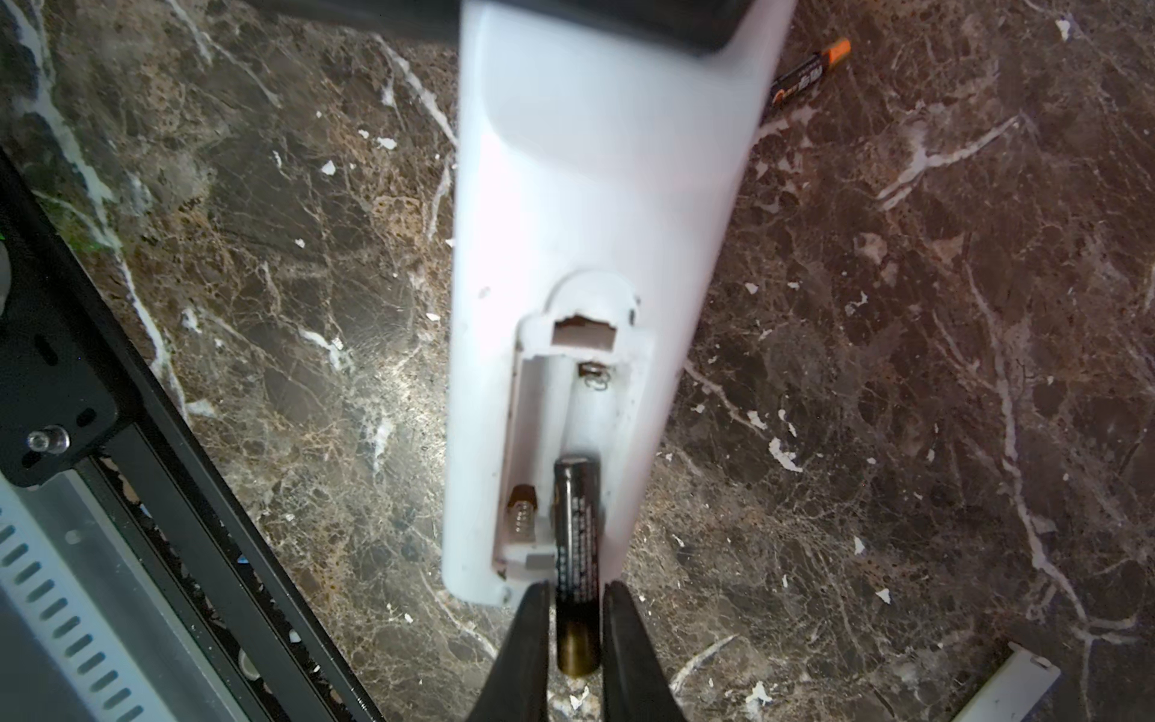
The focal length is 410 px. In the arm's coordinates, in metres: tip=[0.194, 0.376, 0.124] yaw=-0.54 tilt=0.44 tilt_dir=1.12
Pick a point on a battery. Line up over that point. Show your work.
Battery: pixel (576, 550)
Spot straight below the gripper: (568, 606)
Offset right in the picture ≈ 0.002 m
Offset up in the picture ≈ 0.016 m
Picture right, in the arm's axes = (cos(yaw), sin(yaw)) = (cos(-0.54), sin(-0.54)) = (0.858, -0.514)
Picture up, in the arm's axes = (-sin(yaw), cos(yaw)) = (0.514, 0.858)
Move = offset right × picture right + offset up × picture up = 0.002 × (0.858, -0.514) + 0.016 × (0.514, 0.858) = (0.010, 0.013) m
Target = tip + move = (0.194, 0.376) + (0.010, 0.013) = (0.204, 0.389) m
Distance to move = √(0.010² + 0.013²) = 0.016 m
Lined up before the move (within 0.02 m)? 0.016 < 0.02, so yes
